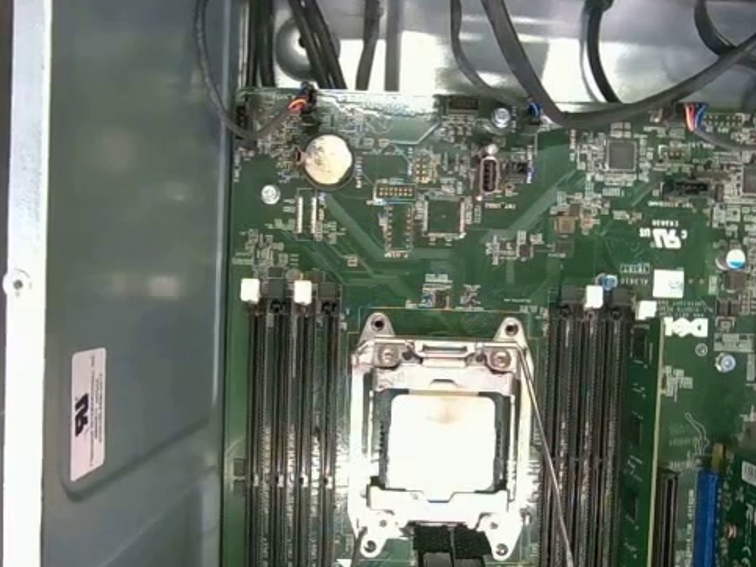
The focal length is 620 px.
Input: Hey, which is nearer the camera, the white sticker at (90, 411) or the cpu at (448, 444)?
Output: the white sticker
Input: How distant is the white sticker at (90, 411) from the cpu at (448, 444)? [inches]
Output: about 5.7 inches
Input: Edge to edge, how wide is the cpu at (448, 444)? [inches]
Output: about 1.9 inches
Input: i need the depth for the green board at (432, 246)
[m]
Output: about 0.264 meters
